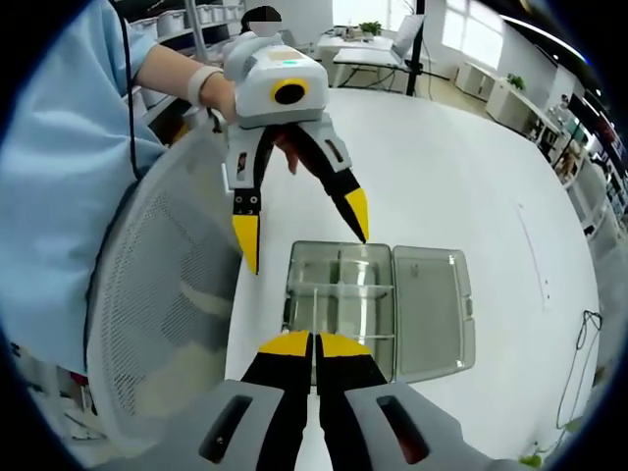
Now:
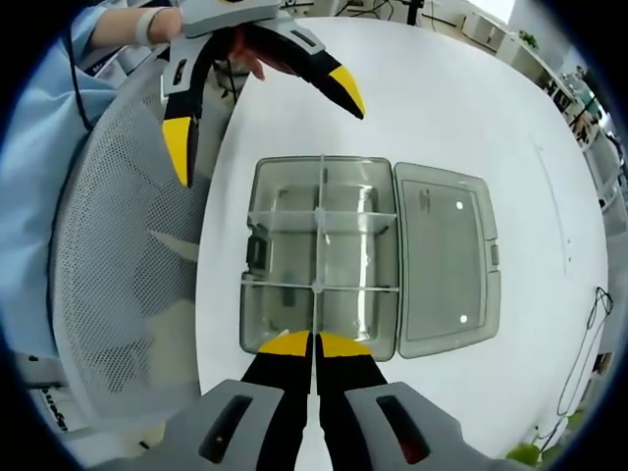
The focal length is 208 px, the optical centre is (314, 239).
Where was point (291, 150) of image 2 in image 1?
[312, 230]
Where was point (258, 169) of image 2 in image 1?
[293, 249]
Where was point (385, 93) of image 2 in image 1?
[386, 177]
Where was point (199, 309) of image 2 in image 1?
[230, 355]
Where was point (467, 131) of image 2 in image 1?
[452, 206]
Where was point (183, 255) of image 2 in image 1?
[211, 307]
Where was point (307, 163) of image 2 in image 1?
[329, 246]
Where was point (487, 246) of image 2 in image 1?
[463, 301]
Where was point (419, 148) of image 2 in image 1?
[411, 227]
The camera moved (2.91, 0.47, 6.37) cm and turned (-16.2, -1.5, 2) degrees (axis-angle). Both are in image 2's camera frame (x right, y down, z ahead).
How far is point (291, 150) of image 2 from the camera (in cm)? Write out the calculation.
Same point in image 1: (312, 230)
Lens distortion: too large to triangulate
Estimated depth ≈ 22.3 cm
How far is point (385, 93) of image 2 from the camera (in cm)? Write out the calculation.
Same point in image 1: (386, 177)
Lens distortion: too large to triangulate
Estimated depth ≈ 23.6 cm
